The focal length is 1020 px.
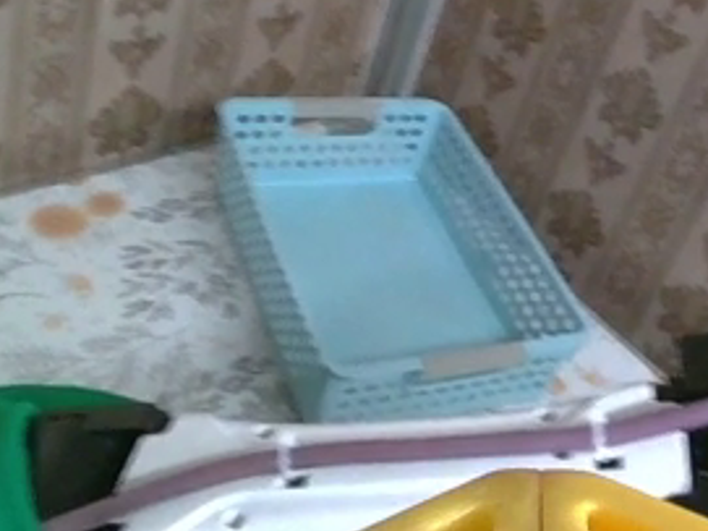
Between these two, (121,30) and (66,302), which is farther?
(121,30)

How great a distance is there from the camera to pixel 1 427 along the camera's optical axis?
13.55 inches

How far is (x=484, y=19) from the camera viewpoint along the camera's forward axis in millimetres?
945

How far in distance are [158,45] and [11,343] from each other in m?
0.272

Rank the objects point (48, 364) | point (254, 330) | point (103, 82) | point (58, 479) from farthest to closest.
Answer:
point (103, 82) → point (254, 330) → point (48, 364) → point (58, 479)

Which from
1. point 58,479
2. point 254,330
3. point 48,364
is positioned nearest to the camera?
point 58,479

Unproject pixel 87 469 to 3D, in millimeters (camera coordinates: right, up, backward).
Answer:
(-83, -64, -353)

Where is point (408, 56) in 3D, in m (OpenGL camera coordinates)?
(0.056, 0.211, -1.022)

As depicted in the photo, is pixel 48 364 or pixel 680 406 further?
pixel 48 364

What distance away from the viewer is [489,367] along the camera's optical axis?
2.305 ft

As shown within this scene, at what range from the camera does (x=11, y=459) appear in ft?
1.099

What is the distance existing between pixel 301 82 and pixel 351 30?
0.231 ft

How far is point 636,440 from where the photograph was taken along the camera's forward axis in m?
0.302

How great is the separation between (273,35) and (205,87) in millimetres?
77

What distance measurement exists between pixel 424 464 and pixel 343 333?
47.7 cm

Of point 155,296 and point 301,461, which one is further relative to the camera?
point 155,296

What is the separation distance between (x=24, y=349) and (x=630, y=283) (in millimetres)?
502

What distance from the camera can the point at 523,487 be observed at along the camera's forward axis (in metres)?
0.087

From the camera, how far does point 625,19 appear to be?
0.822 meters

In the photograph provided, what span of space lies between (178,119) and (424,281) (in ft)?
0.871

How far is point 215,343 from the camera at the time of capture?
76.3cm

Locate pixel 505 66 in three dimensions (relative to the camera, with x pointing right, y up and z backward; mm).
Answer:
(143, 188, -946)

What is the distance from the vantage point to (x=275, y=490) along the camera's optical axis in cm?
32.2
